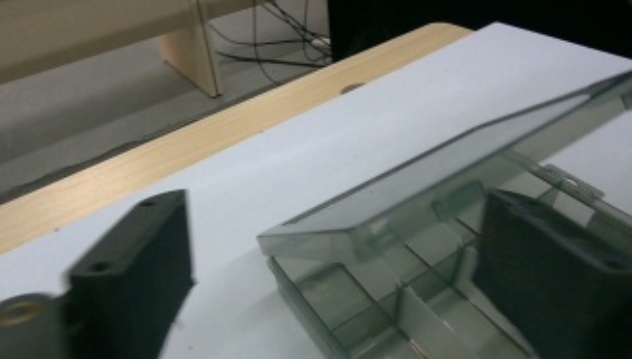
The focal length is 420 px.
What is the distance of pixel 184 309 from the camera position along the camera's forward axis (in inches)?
10.51

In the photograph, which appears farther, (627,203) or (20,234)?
(20,234)

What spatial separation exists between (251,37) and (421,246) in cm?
219.0

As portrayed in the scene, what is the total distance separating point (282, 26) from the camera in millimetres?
2341

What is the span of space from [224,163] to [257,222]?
86mm

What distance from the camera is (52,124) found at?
1724mm

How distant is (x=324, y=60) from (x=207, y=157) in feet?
5.498

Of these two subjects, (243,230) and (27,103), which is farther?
(27,103)

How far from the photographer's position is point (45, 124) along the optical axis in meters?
1.726

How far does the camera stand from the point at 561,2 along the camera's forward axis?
0.930 metres

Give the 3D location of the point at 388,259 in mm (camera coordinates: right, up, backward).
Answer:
(50, -55, -289)

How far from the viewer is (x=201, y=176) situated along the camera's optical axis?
1.213 ft

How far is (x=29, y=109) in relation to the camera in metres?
1.826

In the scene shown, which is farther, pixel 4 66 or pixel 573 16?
pixel 4 66

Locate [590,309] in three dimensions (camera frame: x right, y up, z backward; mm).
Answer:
(46, -22, -70)

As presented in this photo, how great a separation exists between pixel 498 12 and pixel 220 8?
1026 mm

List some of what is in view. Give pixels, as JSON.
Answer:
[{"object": "raised lid", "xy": [461, 161]}]

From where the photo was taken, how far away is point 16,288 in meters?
0.283
